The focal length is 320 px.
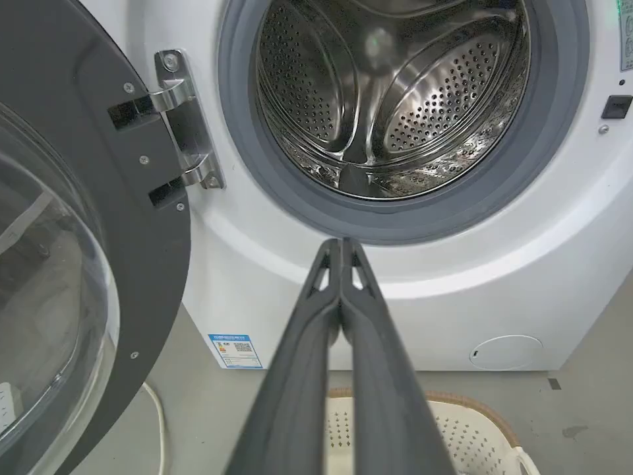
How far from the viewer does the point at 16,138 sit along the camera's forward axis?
21.9cm

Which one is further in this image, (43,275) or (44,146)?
(43,275)

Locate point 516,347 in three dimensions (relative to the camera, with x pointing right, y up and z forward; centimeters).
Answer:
(31.7, -17.6, 48.8)

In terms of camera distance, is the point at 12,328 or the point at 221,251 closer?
the point at 12,328

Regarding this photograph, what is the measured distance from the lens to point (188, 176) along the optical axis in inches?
13.10

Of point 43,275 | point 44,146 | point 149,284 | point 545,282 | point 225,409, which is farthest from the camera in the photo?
point 225,409

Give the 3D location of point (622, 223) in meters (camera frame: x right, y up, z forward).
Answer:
(0.338, 0.015, 0.319)

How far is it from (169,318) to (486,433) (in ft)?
1.338

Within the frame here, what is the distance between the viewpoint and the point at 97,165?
0.257 meters

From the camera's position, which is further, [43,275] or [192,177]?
[192,177]

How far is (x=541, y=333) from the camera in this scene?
1.504 feet

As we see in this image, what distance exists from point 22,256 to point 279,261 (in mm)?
250

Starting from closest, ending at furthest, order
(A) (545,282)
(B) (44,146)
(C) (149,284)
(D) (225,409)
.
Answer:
(B) (44,146) → (C) (149,284) → (A) (545,282) → (D) (225,409)

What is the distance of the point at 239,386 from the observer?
2.029ft

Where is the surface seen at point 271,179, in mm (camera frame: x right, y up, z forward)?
(-52, 65, 364)

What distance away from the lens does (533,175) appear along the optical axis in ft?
1.047

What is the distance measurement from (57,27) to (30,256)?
168 millimetres

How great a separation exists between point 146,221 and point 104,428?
8.16 inches

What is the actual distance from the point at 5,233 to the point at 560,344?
0.668 m

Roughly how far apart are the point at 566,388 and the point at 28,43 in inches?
31.45

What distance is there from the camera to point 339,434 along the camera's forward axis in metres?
0.472

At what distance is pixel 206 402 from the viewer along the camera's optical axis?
606 millimetres

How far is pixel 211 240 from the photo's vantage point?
41.0cm
